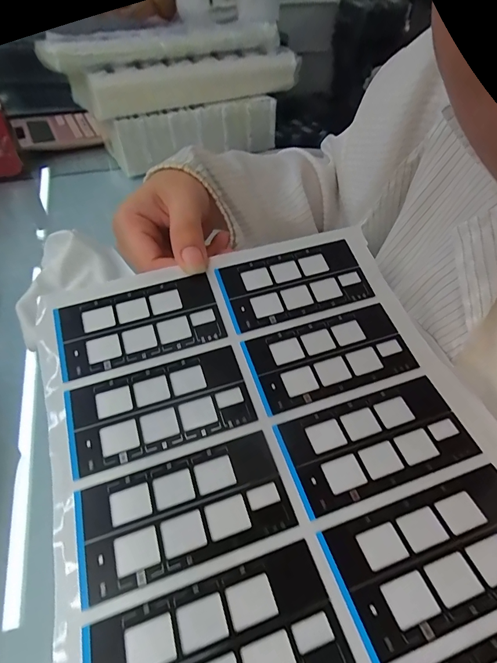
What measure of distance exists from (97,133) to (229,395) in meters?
0.487

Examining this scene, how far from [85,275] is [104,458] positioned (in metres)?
0.202

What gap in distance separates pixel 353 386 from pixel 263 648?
119 millimetres

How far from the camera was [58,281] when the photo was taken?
0.325 m

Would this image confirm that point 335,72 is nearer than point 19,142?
No

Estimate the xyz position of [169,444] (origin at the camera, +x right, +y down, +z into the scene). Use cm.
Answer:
(-3.8, 5.5, 18.5)

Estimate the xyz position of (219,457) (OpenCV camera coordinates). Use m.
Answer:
(-0.014, 0.060, 0.182)

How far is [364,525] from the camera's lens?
163 mm

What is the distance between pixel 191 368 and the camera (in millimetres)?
205

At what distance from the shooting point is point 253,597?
147 mm

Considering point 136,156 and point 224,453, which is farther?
point 136,156

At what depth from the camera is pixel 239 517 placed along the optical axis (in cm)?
16.6

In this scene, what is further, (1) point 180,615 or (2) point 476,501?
(2) point 476,501

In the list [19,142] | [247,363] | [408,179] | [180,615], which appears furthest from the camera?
[19,142]

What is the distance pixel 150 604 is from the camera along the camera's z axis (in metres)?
0.146

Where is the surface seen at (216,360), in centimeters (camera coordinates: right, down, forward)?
(-1.7, 1.6, 20.9)

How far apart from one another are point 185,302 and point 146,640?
0.155 metres

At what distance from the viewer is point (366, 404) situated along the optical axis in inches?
7.80

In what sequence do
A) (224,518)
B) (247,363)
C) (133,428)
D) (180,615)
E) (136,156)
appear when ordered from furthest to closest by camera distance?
1. (136,156)
2. (247,363)
3. (133,428)
4. (224,518)
5. (180,615)

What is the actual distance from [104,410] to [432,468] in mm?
162

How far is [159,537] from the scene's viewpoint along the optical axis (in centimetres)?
16.1

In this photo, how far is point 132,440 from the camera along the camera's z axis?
0.186 meters

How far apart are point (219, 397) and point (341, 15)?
2.582 m
